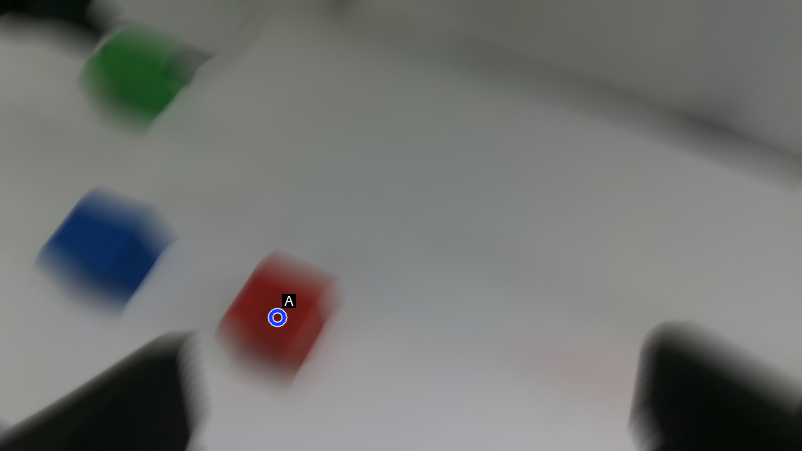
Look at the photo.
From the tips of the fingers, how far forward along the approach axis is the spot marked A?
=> About 0.231 m
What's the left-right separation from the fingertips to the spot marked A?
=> Left: 0.089 m
